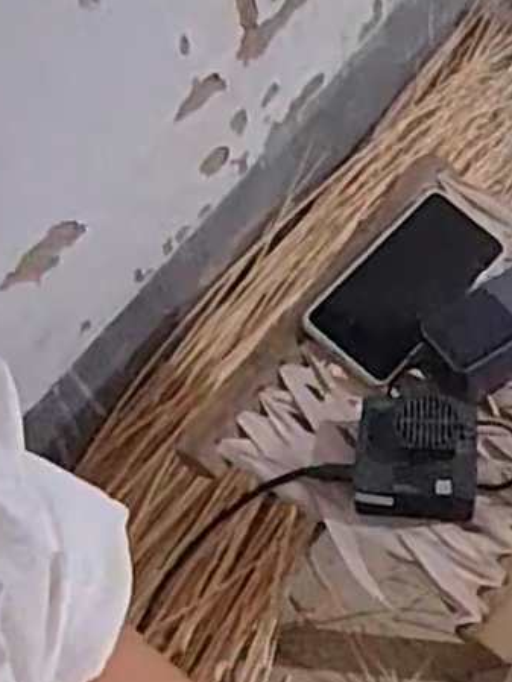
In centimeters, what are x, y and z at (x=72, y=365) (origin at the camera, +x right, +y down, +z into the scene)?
(-15.9, 2.0, 84.9)

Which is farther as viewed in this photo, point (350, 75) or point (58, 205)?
point (350, 75)

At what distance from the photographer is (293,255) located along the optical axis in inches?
40.33

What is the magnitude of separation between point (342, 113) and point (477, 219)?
0.373 metres

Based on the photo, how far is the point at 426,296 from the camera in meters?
0.877

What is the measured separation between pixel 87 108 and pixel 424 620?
1.783 ft

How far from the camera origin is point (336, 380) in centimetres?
67.5

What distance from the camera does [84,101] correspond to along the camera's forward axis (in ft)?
2.330

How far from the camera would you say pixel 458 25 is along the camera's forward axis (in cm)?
122.4

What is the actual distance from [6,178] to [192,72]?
194 millimetres

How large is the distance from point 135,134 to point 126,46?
0.263ft

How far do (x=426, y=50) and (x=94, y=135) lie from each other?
0.590m

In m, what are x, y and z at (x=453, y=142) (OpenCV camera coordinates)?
(0.241, -0.244, 1.130)

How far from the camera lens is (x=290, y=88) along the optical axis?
94.4cm

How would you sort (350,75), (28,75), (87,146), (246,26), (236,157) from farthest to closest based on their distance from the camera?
(350,75)
(236,157)
(246,26)
(87,146)
(28,75)

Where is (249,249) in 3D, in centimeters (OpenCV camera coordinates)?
(-0.6, -9.8, 100.9)

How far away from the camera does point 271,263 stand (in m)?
1.020

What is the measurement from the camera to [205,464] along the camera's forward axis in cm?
63.9

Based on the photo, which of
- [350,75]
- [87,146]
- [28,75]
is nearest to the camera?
[28,75]

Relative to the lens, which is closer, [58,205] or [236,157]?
[58,205]

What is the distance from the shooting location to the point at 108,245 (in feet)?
2.666

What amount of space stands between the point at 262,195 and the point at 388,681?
1.612 ft

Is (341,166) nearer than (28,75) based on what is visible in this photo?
No
